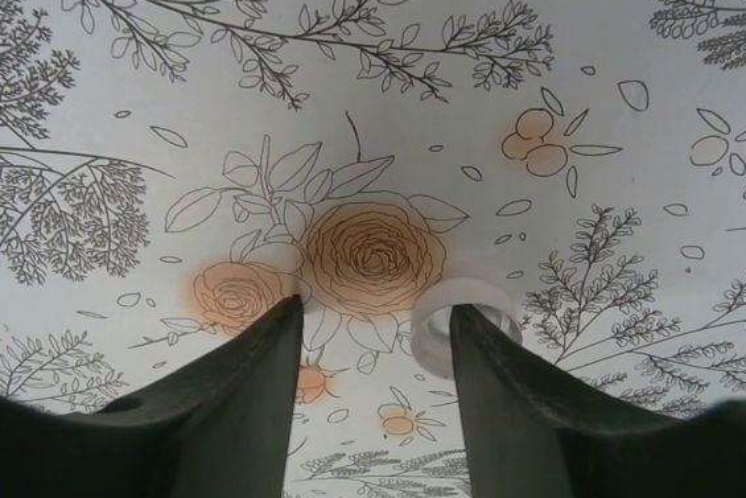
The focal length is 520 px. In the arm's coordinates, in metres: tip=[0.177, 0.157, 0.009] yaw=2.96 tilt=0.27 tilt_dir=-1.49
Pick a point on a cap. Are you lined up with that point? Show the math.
Cap: at (439, 326)
Where the gripper would land: (376, 307)
Error right in the picture ≈ 0.020 m
Error up in the picture ≈ -0.008 m
Picture right, in the arm's axes = (cos(yaw), sin(yaw)) = (cos(2.96), sin(2.96)) = (-0.984, 0.181)
Picture up, in the arm's axes = (-sin(yaw), cos(yaw)) = (-0.181, -0.984)
Move = error right × picture right + error up × picture up = 0.020 × (-0.984, 0.181) + (-0.008) × (-0.181, -0.984) = (-0.018, 0.011) m
New position = tip + move = (0.177, 0.157) + (-0.018, 0.011) = (0.159, 0.168) m
Distance to move = √((-0.018)² + 0.011²) = 0.021 m
Lined up (within 0.02 m)? 0.021 ≥ 0.02, so no
